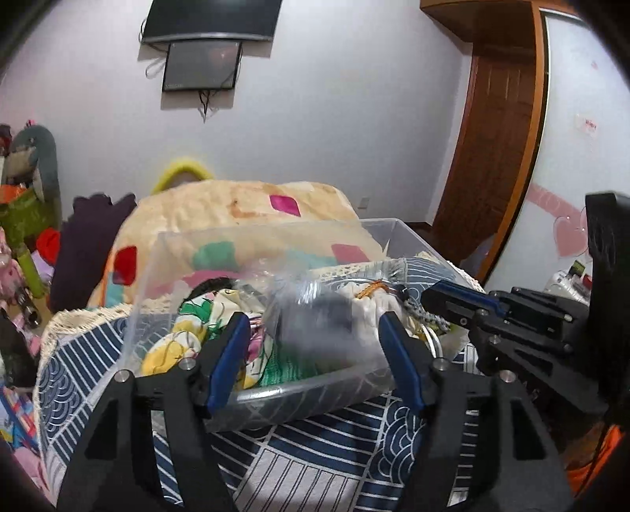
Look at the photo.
depth to the white pouch @ (370, 310) (inches):
5.5
depth of point (466, 180) (inches):
69.9
distance from camera to the bin @ (149, 284) (inches):
5.7
